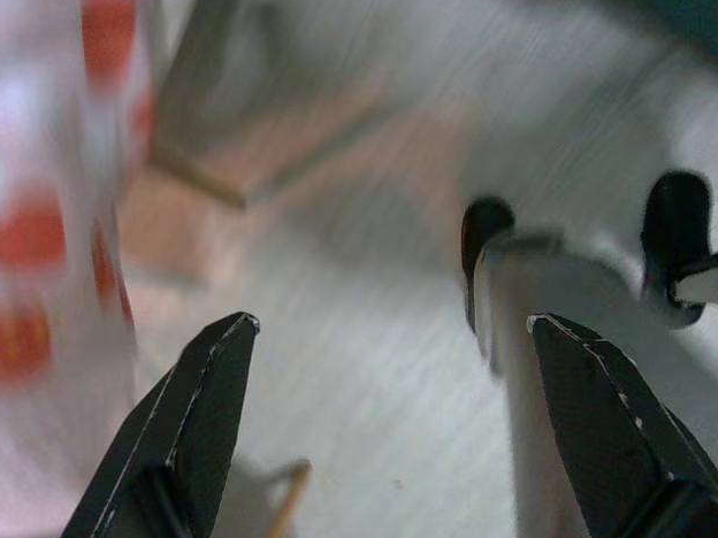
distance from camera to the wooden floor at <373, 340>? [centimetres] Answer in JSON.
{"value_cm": 64.0}
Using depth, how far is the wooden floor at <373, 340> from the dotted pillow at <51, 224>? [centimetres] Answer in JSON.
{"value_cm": 51.2}
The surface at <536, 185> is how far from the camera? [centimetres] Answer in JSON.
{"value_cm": 57.4}
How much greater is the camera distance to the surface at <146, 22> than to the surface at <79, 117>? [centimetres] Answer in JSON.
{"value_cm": 2.4}
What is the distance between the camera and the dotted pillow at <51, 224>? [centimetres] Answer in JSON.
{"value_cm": 15.5}
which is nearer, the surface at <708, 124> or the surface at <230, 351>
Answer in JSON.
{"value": "surface at <230, 351>"}
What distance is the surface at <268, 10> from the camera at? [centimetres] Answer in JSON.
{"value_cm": 59.2}
